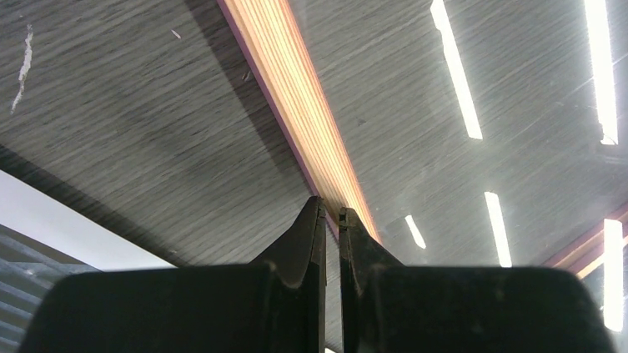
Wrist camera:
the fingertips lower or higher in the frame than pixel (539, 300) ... Higher.
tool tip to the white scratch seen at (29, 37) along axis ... 0.4 inches.
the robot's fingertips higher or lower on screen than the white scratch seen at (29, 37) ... Lower.
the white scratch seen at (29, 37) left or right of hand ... Left.
